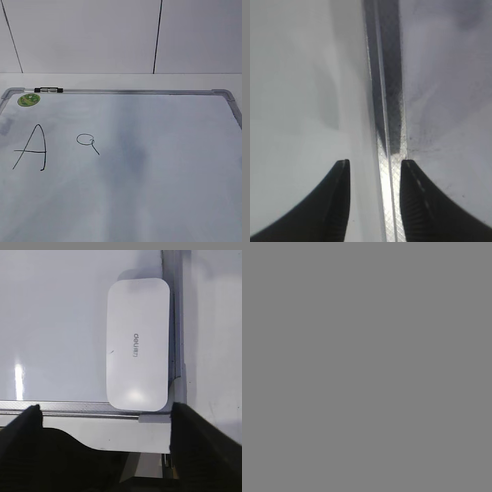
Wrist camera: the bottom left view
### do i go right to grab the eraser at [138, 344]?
Yes

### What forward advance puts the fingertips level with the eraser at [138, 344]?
I'd say 16.4 centimetres.

